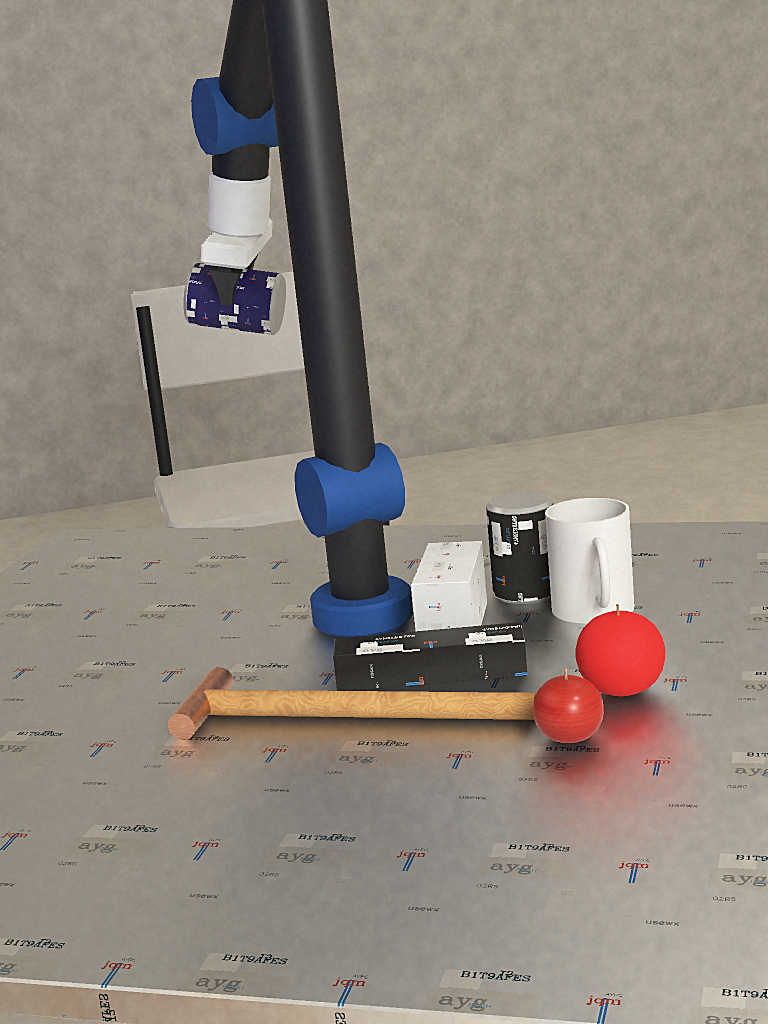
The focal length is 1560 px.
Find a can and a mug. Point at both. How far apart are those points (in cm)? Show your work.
Can: pixel (247, 307), depth ≈ 183.8 cm
Mug: pixel (589, 558), depth ≈ 162.5 cm
Difference in the image plane ≈ 47.3 cm
Depth difference = 183.8 - 162.5 = 21.3 cm
Distance = √(difference in the image plane² + depth difference²) = √(47.3² + 21.3²) = 51.9 cm
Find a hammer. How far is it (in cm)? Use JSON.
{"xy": [340, 704], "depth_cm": 146.3}
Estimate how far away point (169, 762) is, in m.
1.42
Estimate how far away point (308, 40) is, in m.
1.52
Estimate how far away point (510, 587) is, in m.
1.72
